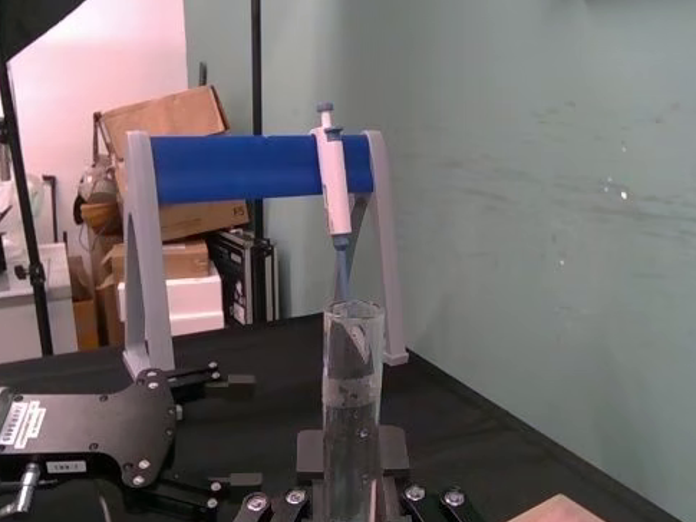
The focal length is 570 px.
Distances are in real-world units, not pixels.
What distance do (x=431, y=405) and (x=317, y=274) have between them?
102.0 centimetres

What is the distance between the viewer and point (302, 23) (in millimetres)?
1476

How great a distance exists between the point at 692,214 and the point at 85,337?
6.370ft

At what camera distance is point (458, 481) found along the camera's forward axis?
47.9 cm

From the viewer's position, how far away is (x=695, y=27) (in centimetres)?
65.6

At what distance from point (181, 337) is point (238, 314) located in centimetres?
102.8

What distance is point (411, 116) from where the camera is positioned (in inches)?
44.46

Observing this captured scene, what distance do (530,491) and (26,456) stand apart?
1.224ft

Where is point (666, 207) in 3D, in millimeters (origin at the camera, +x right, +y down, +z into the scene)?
(391, -67, 712)

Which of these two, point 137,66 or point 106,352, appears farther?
point 137,66

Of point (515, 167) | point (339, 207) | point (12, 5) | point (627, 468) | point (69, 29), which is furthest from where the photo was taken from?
point (69, 29)

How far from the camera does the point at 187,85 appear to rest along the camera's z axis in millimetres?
2497

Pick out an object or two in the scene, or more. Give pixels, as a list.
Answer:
- test tube (353, 433)

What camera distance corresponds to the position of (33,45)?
2.20 meters

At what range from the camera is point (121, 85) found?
7.798 ft

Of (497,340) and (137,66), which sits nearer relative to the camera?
(497,340)

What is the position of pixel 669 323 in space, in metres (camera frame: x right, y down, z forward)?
(0.403, 0.078, 0.730)

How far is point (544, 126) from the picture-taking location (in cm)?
85.4
